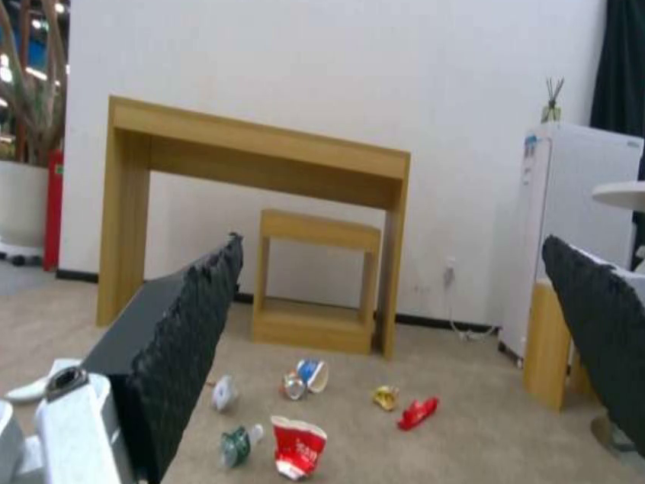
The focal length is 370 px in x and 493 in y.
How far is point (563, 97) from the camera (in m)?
2.460
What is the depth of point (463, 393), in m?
1.556
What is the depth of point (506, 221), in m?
2.450
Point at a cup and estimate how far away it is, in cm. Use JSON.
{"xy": [298, 446], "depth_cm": 94.6}
